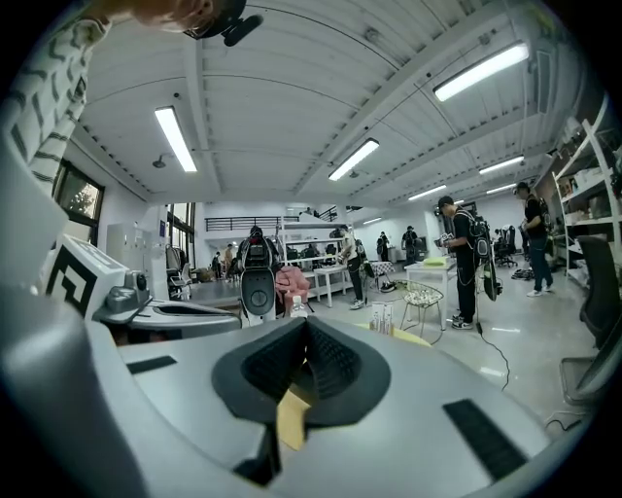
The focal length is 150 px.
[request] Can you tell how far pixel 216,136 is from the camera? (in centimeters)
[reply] Estimated at 163.6 cm.
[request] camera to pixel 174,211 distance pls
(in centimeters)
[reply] I'd estimate 440.2 cm.
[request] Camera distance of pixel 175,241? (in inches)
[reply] That's 175.4 in.
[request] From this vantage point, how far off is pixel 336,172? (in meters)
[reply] Its depth is about 2.481 m.
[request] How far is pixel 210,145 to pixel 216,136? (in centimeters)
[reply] approx 23.0 cm
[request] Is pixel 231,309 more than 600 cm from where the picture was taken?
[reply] no
